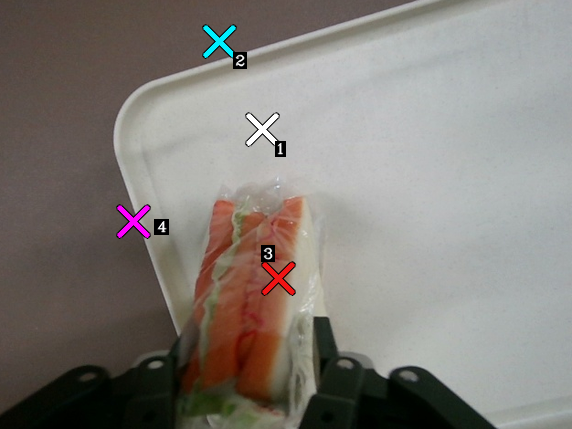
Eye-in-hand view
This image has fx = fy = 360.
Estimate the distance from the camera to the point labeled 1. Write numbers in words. Twenty centimetres.
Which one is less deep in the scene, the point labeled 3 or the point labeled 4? The point labeled 3.
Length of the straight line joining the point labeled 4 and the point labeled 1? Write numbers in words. Ten centimetres.
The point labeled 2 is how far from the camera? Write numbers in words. Twenty centimetres.
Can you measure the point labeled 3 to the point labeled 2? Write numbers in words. Fourteen centimetres.
